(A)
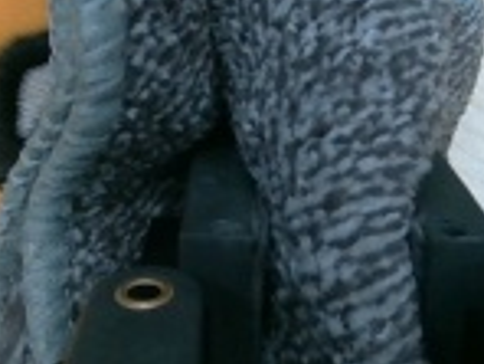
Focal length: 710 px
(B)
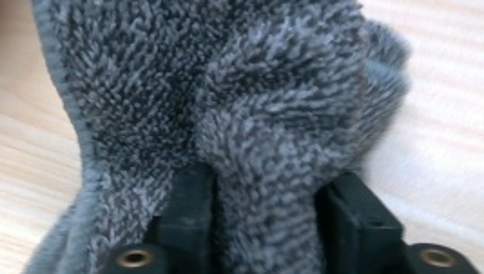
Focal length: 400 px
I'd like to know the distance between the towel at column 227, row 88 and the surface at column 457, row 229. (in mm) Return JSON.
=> {"estimate_mm": 104}
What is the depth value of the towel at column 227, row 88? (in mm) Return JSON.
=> {"estimate_mm": 76}
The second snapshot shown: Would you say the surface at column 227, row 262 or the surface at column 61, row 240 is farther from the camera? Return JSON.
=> {"estimate": "surface at column 61, row 240"}
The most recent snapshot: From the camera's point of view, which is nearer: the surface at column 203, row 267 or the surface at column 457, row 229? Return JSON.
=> {"estimate": "surface at column 203, row 267"}
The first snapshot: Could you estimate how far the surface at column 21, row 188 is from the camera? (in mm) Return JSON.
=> {"estimate_mm": 96}
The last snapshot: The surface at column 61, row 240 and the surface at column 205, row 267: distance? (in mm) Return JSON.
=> {"estimate_mm": 58}
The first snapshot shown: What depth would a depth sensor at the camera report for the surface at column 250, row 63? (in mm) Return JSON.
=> {"estimate_mm": 82}
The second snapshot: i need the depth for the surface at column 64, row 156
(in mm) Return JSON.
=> {"estimate_mm": 142}
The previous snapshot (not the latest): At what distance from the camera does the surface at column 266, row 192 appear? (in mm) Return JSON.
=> {"estimate_mm": 83}
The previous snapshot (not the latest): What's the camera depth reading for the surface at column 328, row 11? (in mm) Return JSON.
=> {"estimate_mm": 77}
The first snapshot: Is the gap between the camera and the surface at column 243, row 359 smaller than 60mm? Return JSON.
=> {"estimate": false}
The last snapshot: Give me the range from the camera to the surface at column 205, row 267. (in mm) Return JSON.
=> {"estimate_mm": 69}
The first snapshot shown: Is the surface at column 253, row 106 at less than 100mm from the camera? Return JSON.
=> {"estimate": true}
